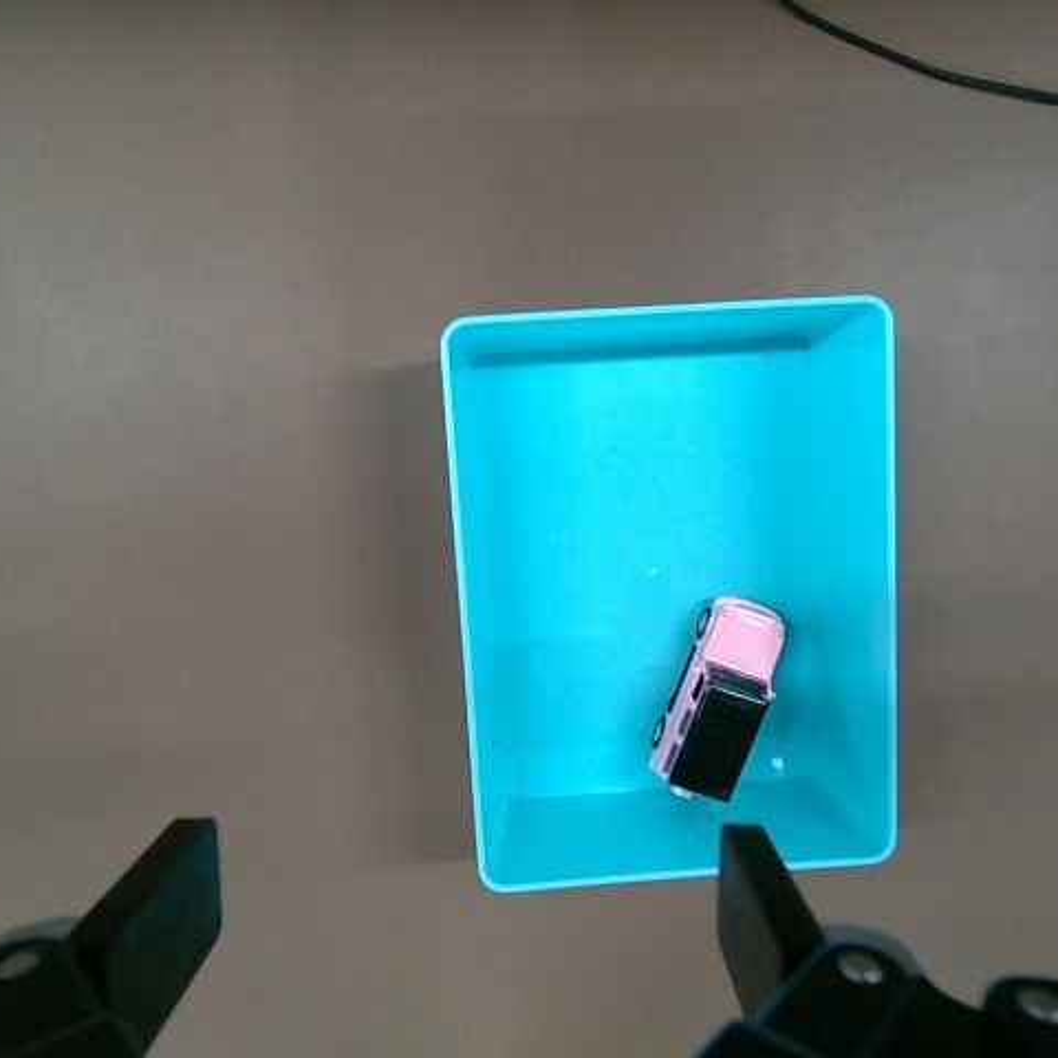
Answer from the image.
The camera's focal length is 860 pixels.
How much is the width of the pink jeep toy? Measure in metres. Digits only.

0.057

Could you estimate how far the turquoise bin is from the camera? Measure in metres. Digits only.

0.547

How long is the pink jeep toy from one end to the other? Measure in metres. Digits only.

0.126

Estimate depth: the pink jeep toy. Measure in metres. Digits only.

0.511

